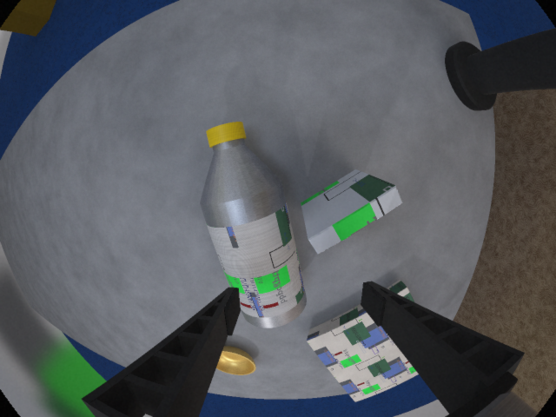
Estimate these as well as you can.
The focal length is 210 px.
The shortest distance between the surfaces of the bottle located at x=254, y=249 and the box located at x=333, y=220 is 1.1 centimeters.
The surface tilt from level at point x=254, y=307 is 15 deg.
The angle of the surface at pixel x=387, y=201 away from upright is 90 deg.
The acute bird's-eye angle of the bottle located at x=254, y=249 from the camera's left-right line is 77 deg.
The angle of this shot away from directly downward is 17 deg.
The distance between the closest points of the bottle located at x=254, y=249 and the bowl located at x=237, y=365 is 12.0 centimeters.
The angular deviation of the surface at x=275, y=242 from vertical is 49 deg.
